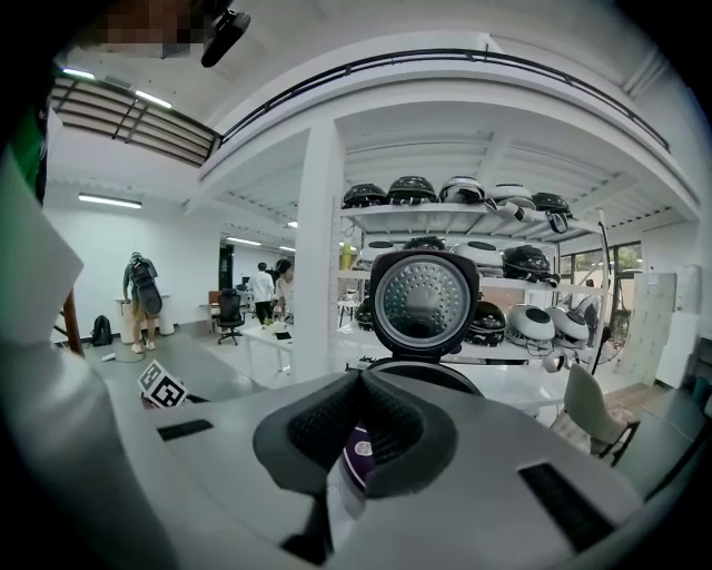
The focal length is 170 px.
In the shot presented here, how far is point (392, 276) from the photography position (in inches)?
16.01

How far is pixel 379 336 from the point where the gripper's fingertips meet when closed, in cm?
33.4

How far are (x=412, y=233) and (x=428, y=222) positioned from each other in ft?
1.16

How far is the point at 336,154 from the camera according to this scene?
3.593ft

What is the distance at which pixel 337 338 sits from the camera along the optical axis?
1183mm

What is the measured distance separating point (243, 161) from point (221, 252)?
4.33 metres

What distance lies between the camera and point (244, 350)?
106.25 inches

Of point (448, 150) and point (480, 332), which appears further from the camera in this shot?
point (448, 150)

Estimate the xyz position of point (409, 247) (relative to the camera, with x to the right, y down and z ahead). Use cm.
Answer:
(31.7, -27.4, 103.3)

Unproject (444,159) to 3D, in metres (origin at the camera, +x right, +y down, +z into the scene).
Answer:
(1.029, -1.603, 1.628)

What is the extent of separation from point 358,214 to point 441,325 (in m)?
0.91

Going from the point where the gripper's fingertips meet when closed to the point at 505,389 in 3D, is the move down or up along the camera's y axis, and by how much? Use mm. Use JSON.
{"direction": "down", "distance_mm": 712}

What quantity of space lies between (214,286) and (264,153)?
352.7 centimetres

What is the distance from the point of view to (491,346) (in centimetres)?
87.8

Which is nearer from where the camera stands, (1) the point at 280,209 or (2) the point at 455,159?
(2) the point at 455,159

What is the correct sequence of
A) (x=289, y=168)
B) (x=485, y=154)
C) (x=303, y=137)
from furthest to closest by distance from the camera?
1. (x=289, y=168)
2. (x=485, y=154)
3. (x=303, y=137)

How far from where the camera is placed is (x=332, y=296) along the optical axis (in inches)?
45.50

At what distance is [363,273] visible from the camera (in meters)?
1.06

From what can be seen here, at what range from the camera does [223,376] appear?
1.53 m

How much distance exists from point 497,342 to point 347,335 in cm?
100.3

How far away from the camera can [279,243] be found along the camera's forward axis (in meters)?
5.11

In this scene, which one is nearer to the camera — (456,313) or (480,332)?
(456,313)

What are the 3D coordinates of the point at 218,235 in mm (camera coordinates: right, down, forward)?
(-3493, -1361, 3319)

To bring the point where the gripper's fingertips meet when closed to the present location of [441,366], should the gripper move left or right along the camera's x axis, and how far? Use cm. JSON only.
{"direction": "right", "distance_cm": 20.8}

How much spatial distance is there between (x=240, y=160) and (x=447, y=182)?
83.77 inches

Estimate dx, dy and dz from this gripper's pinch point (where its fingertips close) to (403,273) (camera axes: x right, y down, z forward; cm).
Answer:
(11.2, -9.5, 29.5)

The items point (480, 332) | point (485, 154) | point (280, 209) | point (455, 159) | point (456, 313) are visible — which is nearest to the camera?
point (456, 313)
